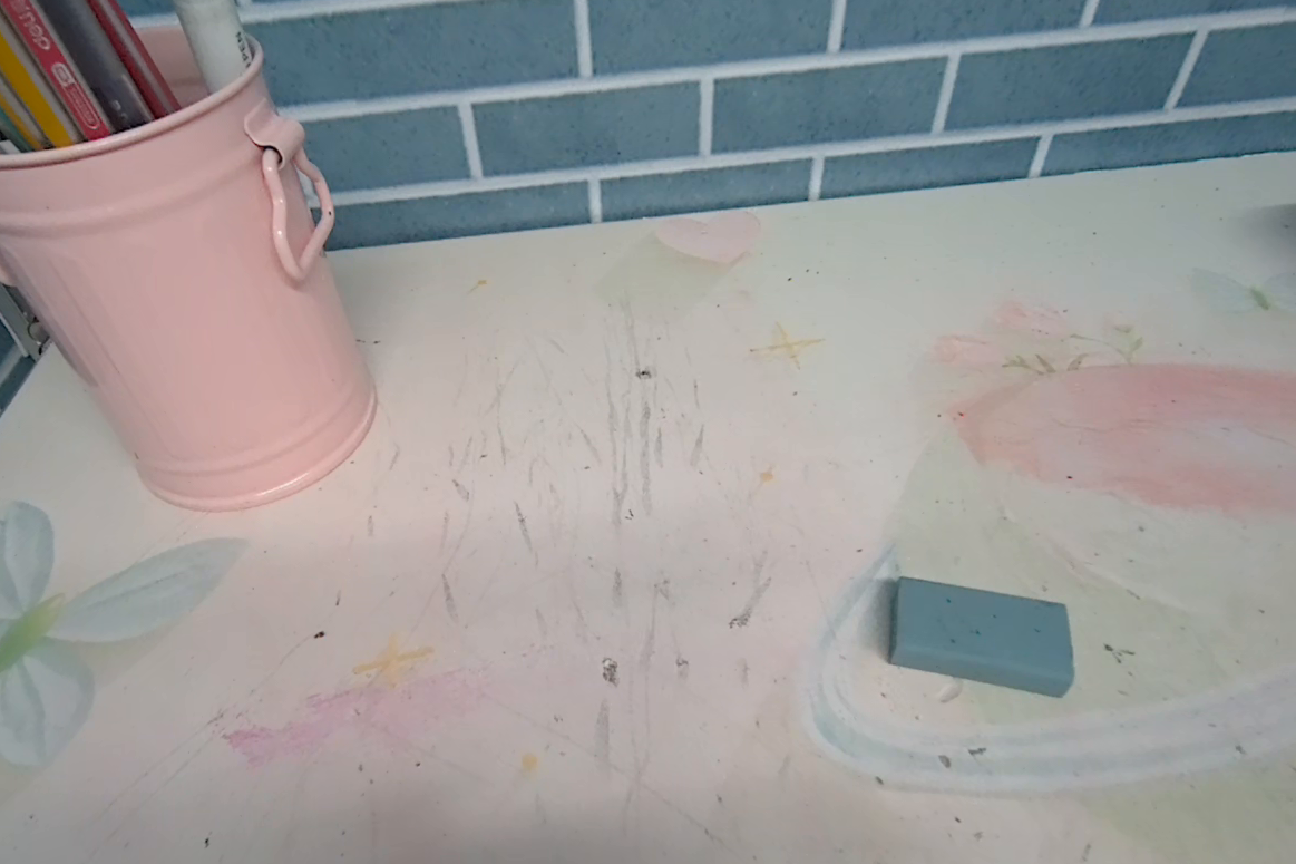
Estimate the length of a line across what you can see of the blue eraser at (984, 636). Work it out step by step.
Actual size ≈ 2.6 cm
Opposite edges: (976, 681), (992, 592)
Apparent size = sqrt((992 - 976)^2 + (681 - 592)^2) = 90 px
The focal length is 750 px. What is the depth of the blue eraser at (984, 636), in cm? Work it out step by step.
Depth = focal length * actual size / apparent size = 750 * 2.6 / 90 = 21.7 cm
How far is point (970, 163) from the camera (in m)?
0.421
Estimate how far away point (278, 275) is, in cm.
23.1
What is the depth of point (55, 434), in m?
0.307
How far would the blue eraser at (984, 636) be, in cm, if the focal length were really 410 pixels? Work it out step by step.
Depth = focal length * actual size / apparent size = 410 * 2.6 / 90 = 11.8 cm
